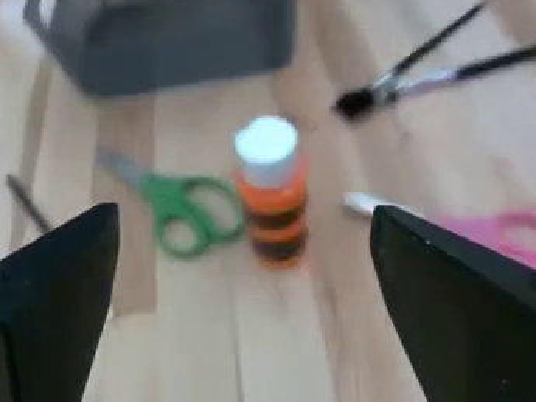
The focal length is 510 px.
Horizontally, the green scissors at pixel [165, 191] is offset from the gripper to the left.
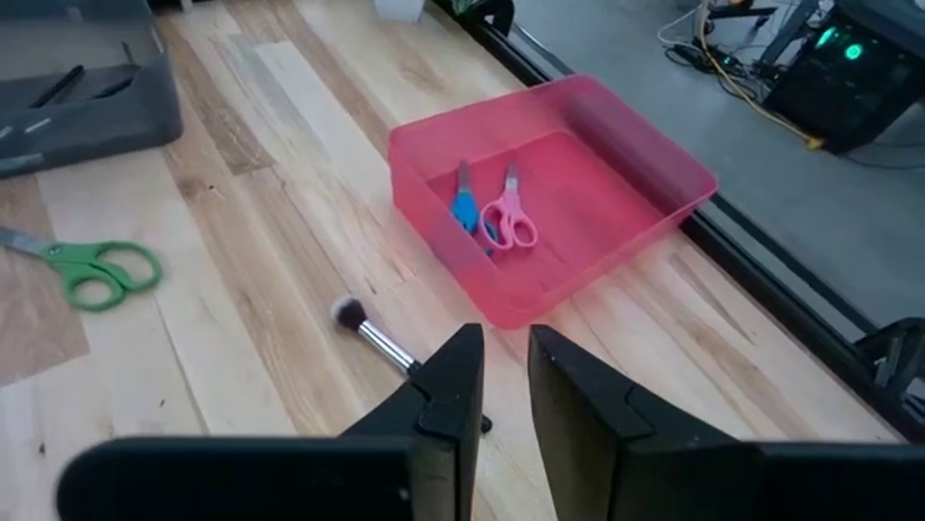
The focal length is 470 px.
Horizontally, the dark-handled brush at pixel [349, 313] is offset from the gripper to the left.
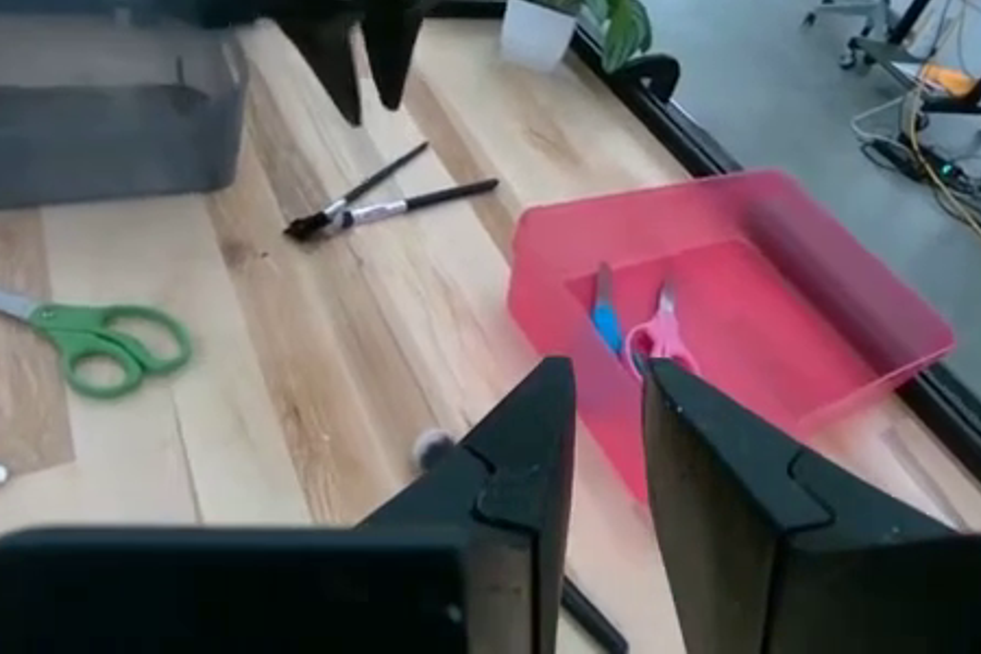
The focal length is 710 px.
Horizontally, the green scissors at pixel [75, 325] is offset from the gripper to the left.
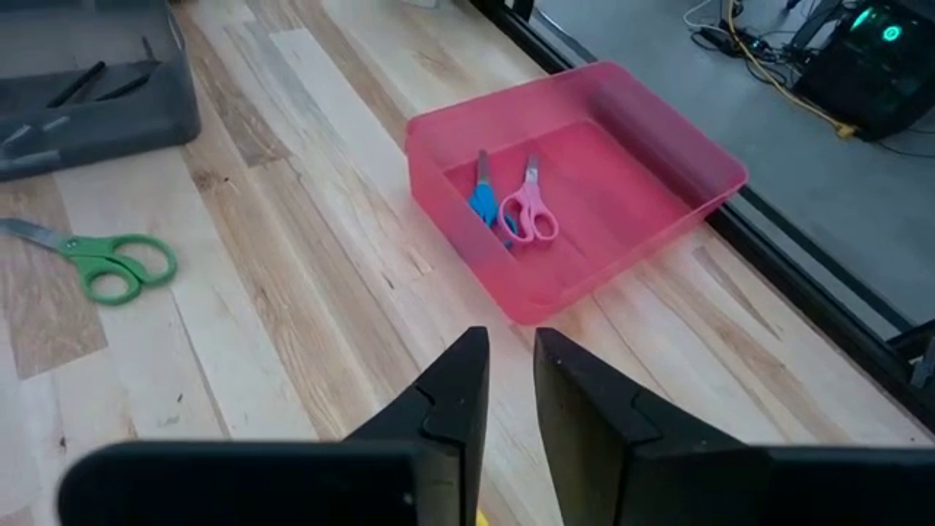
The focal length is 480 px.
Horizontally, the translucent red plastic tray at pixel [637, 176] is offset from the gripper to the right.
